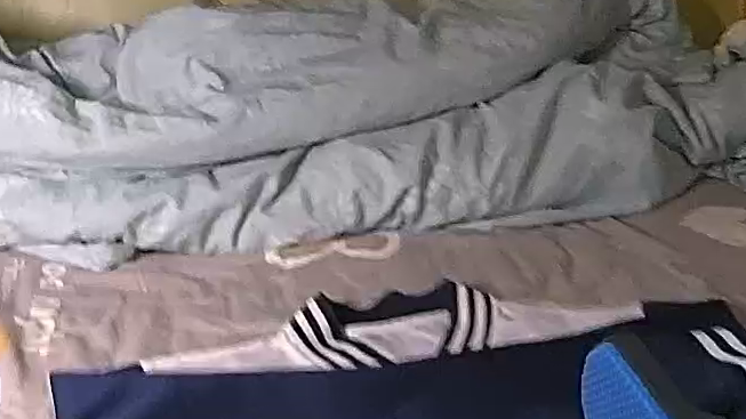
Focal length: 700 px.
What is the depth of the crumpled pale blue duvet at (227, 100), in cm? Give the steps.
True size ≈ 30.7 cm
Edges: (220, 3), (240, 253)
Size in the image = √((240 - 220)² + (253 - 3)²) = 251 px
Depth = focal length × true size / size in the image = 700 × 30.7 / 251 = 85.6 cm
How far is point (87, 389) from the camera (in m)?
0.493
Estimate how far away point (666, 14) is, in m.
1.099
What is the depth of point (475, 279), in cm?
69.6
